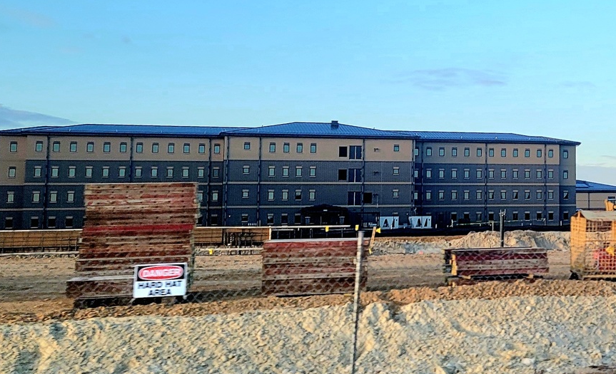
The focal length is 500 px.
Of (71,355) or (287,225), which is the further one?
(287,225)

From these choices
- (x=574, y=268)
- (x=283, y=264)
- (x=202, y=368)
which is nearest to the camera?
(x=202, y=368)

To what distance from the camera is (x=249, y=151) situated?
165 ft

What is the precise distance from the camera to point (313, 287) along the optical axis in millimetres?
12781

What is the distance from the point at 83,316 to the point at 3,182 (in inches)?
1795

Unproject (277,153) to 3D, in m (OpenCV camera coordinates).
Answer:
(-3.07, -3.36, 50.42)

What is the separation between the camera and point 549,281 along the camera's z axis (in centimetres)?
1483

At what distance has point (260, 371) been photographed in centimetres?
737

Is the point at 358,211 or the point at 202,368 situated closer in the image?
the point at 202,368

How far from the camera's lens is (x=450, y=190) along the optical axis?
55.8 m

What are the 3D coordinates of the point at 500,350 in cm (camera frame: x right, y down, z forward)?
(319, 272, 837)

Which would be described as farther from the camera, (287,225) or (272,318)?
(287,225)

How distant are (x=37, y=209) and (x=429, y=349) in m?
48.6

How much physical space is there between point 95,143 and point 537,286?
45563mm

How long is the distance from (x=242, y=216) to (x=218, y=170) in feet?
18.7

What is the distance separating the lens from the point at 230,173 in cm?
4966

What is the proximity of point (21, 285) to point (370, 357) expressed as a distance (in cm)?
1384

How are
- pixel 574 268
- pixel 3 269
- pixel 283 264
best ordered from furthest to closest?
pixel 3 269
pixel 574 268
pixel 283 264

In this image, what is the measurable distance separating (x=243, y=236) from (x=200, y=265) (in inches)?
371

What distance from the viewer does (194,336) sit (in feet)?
27.9

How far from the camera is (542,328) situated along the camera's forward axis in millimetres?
9635

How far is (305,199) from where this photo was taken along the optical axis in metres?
50.5

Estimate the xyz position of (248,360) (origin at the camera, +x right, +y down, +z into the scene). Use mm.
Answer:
(-911, 2637, 7719)
